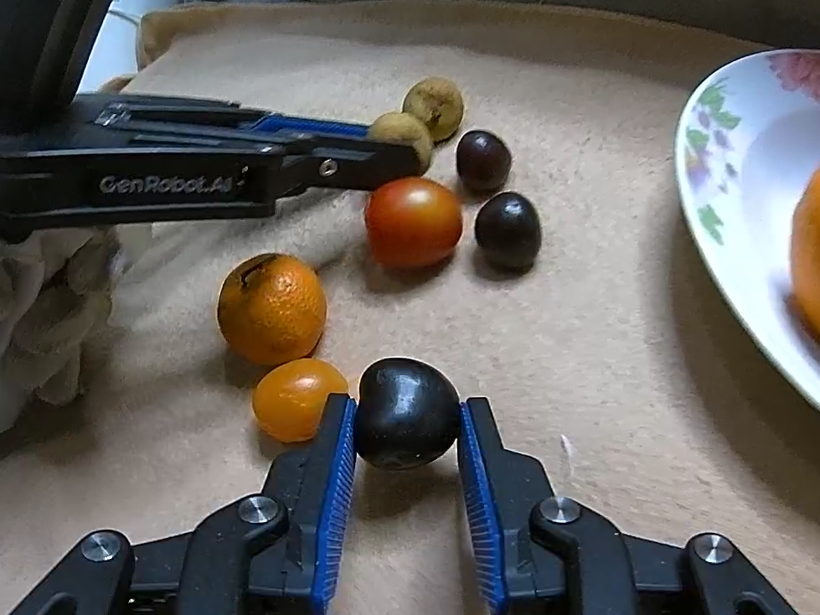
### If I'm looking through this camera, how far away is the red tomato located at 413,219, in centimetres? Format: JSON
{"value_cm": 16.5}

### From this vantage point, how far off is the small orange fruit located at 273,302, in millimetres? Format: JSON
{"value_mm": 155}

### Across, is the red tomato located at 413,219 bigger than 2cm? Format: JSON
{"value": true}

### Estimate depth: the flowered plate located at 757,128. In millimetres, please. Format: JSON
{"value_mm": 152}

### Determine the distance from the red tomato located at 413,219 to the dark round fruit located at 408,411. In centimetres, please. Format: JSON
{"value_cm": 7.0}

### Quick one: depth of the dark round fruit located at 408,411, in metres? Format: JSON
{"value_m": 0.116}

